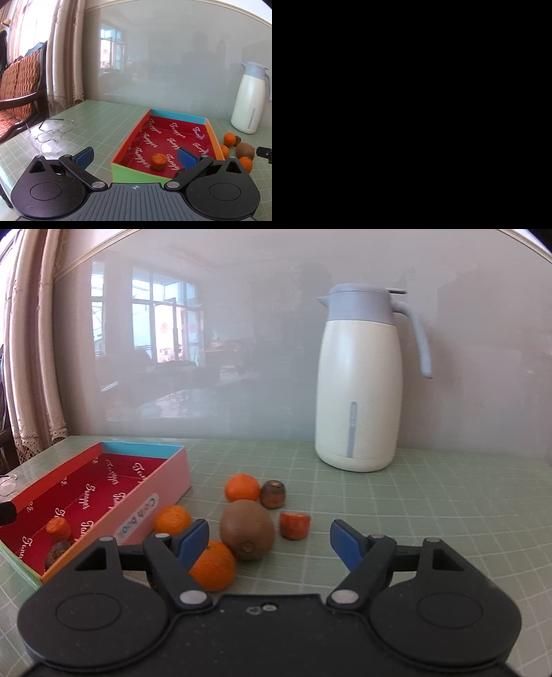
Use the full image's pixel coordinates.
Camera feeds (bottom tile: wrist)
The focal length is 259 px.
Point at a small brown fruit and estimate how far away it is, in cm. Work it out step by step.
Position in the image: (273, 494)
Edge pixels: (272, 479), (272, 510)
Size in the image = 510 - 479 = 31 px
True size: about 3.3 cm
Distance = focal length * true size / size in the image = 259 * 3.3 / 31 = 27.6 cm
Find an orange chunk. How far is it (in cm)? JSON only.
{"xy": [294, 526], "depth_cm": 23.0}
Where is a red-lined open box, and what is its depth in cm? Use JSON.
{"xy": [166, 480], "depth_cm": 26.8}
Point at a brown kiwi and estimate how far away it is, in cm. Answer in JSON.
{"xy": [247, 529], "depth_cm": 19.7}
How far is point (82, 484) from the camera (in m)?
0.303
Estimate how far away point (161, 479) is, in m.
0.259
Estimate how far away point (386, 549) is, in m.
0.080
